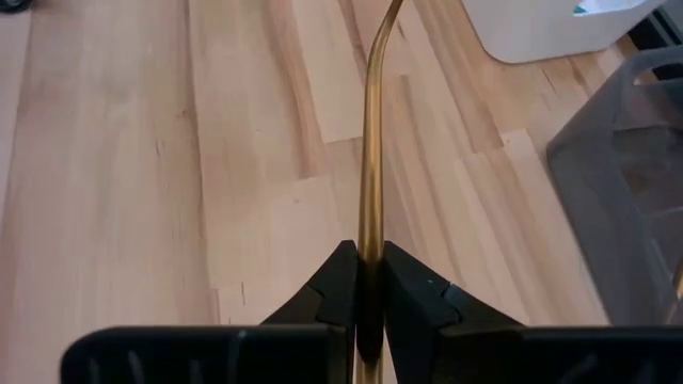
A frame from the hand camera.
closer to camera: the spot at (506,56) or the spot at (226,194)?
the spot at (226,194)
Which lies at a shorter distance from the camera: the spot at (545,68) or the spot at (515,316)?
The spot at (515,316) is closer to the camera.
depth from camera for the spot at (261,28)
0.31 m from the camera.
